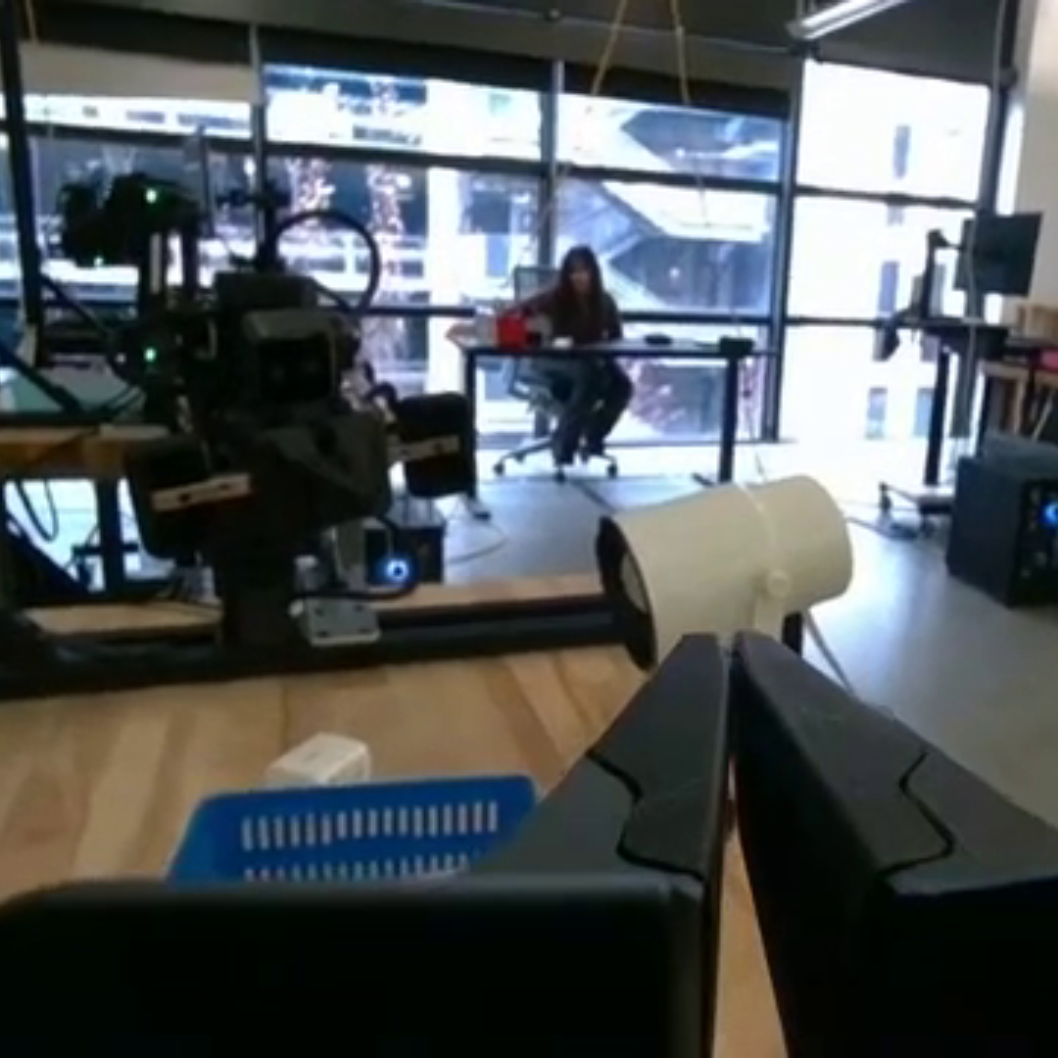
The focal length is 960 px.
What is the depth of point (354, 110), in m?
4.155
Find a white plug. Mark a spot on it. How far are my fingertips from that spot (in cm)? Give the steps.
Where the fingertips would meet: at (746, 684), depth ≈ 10.9 cm
White plug: at (327, 762), depth ≈ 53.6 cm
Ahead = object depth - fingertip depth = 53.6 - 10.9 = 42.7 cm
Right of the fingertips ≈ -19.2 cm
Down from the fingertips ≈ 11.7 cm
Straight-line distance = √(ahead² + right² + down²) = √(42.7² + (-19.2)² + 11.7²) = 48.3 cm
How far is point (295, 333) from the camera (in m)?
0.526
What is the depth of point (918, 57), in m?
4.692
